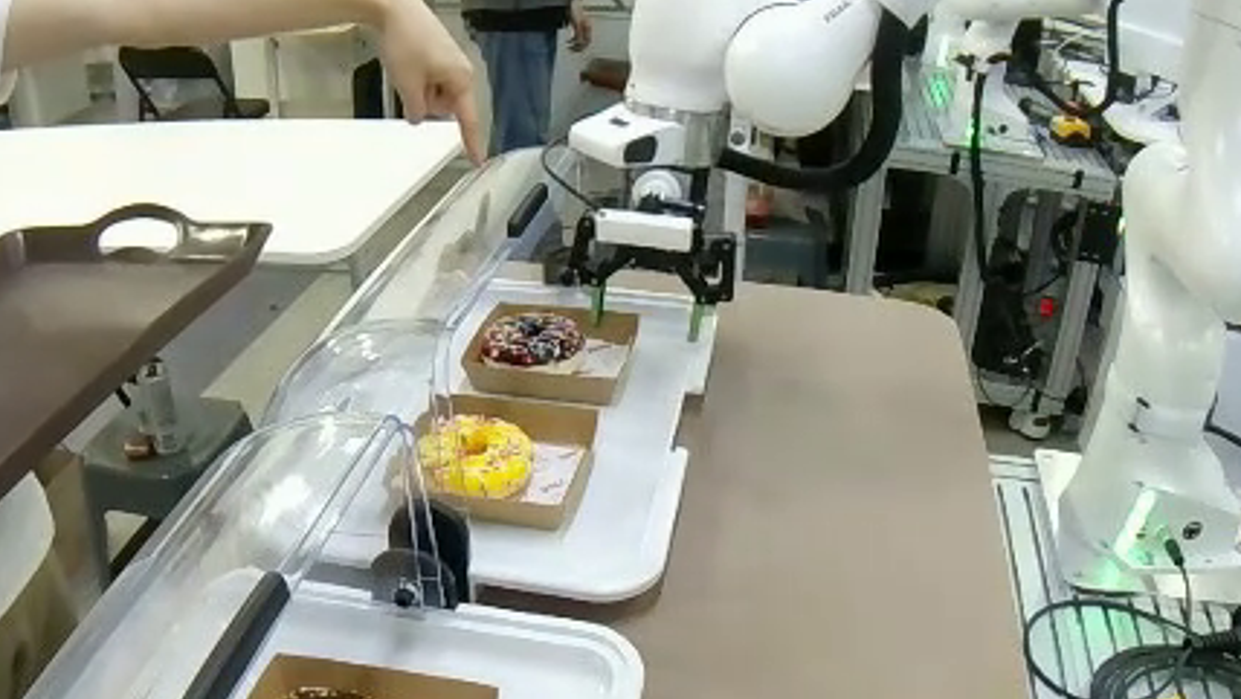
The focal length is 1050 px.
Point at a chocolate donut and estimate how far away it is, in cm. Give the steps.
Location: (523, 340)
Edge pixels: (482, 340), (584, 340)
Size in the image = 584 - 482 = 102 px
Physical size ≈ 9.3 cm
Depth = focal length · physical size / size in the image = 1050 · 9.3 / 102 = 95.7 cm
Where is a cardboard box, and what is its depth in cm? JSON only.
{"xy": [619, 332], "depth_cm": 99.2}
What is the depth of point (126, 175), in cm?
153.4
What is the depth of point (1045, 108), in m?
2.445
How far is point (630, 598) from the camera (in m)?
0.714
